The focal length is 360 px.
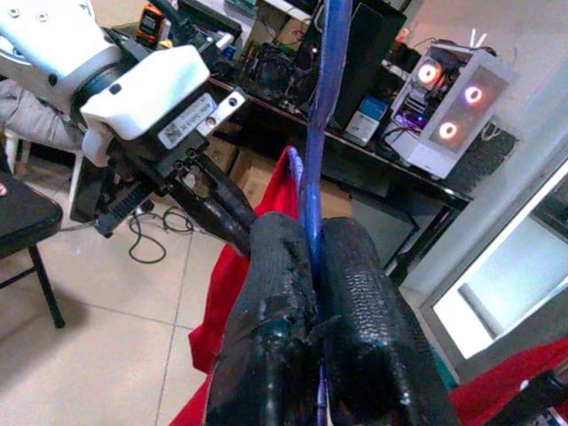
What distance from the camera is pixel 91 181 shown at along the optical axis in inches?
44.94

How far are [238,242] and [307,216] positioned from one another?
0.432 ft

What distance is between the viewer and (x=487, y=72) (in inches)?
45.14

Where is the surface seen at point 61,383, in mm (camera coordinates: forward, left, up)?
(843, 536, -420)

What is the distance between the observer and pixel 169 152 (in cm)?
18.9

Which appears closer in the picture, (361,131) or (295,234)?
(295,234)

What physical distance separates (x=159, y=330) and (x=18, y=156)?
787 mm

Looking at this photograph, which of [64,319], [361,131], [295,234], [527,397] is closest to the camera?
[295,234]

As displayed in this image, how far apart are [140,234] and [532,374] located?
45.41 inches

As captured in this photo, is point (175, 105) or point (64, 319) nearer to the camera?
point (175, 105)

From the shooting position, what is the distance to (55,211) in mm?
833

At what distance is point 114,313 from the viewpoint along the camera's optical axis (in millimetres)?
987

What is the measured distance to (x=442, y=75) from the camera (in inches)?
55.91

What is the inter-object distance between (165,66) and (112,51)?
64 millimetres

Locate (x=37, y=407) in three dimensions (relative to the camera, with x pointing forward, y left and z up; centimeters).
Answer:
(80.1, 56.2, -45.1)

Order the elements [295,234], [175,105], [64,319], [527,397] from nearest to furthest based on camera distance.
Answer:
[295,234] < [175,105] < [527,397] < [64,319]

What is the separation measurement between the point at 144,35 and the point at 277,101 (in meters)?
0.44

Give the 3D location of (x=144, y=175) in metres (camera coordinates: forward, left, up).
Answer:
(0.213, 0.085, 0.020)

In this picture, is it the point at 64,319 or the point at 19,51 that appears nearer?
the point at 19,51

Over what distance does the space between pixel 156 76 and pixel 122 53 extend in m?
0.06

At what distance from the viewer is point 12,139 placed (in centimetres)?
111.5

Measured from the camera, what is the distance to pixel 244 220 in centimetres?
21.7

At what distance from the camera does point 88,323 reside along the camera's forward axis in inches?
37.25
